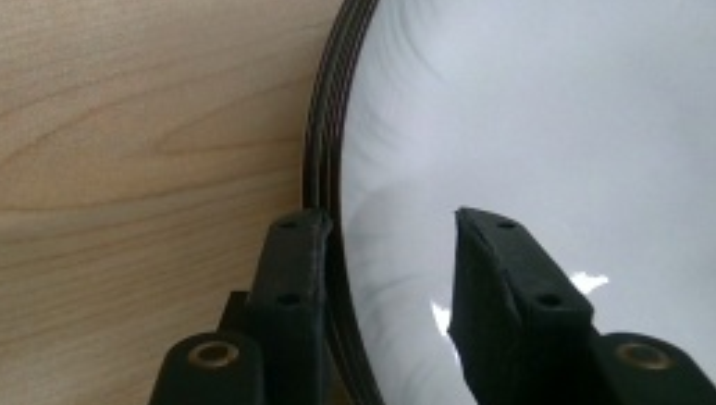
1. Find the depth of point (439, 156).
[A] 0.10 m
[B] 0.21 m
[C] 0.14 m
[C]
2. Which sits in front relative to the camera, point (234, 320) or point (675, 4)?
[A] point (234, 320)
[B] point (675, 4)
[A]
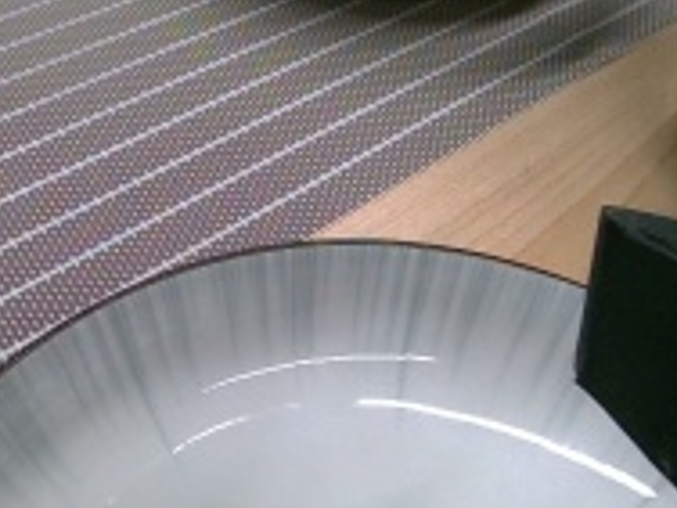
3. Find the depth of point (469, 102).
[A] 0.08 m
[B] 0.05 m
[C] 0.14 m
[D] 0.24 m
[D]
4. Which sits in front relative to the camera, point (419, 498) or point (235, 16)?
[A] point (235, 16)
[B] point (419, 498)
[B]
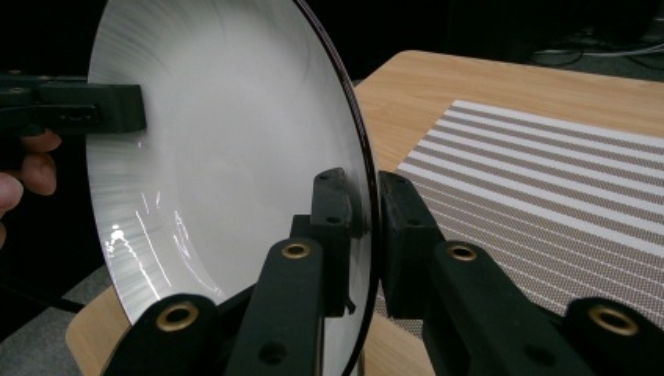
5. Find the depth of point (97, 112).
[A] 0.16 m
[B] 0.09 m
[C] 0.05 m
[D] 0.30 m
[A]
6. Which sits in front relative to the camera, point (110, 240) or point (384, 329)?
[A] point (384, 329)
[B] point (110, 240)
[B]
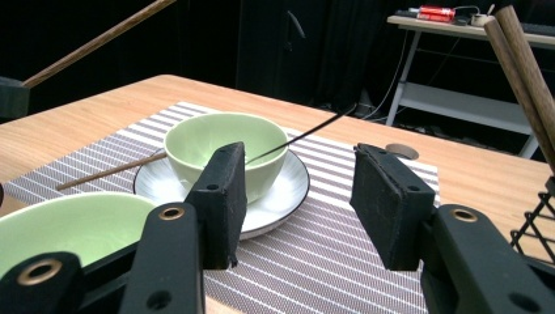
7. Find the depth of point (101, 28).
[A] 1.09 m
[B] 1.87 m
[A]
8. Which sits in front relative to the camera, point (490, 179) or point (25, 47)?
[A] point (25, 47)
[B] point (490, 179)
[B]
